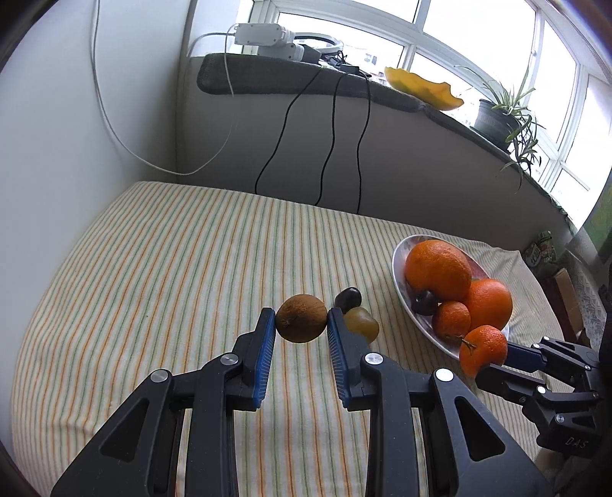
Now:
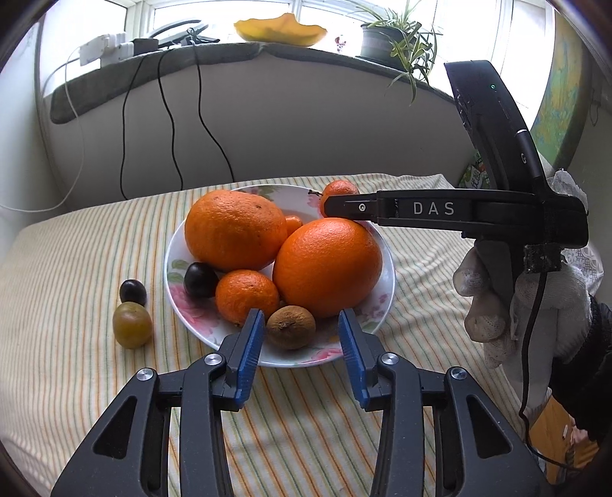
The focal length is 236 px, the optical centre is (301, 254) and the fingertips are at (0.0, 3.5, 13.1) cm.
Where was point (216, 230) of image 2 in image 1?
[453, 272]
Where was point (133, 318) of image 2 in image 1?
[372, 322]
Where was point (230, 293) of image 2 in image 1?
[457, 315]
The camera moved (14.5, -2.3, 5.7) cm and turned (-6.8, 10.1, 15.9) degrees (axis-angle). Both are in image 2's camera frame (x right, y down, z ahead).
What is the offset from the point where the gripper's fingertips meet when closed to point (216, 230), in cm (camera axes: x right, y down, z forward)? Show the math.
Match in image 1: (453, 272)
Lens distortion: too large to triangulate
Depth by eye ≈ 13.3 cm
Right of the camera ≈ -5.1 cm
Down from the camera ≈ -1.4 cm
From the fingertips = (right, down, depth) - fingertips = (-5.1, -1.4, 13.3) - (0.0, 3.5, 13.1) = (-5.1, -4.9, 0.2) cm
If I closed now, would that point be between the fingertips? no
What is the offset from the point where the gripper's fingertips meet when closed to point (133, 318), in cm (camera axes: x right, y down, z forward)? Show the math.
Match in image 1: (372, 322)
Lens distortion: too large to triangulate
Depth by eye ≈ 12.5 cm
Right of the camera ≈ -11.4 cm
Down from the camera ≈ 4.3 cm
From the fingertips = (right, down, depth) - fingertips = (-11.4, 4.3, 12.5) - (0.0, 3.5, 13.1) = (-11.4, 0.8, -0.6) cm
If I closed now, would that point be between the fingertips? no
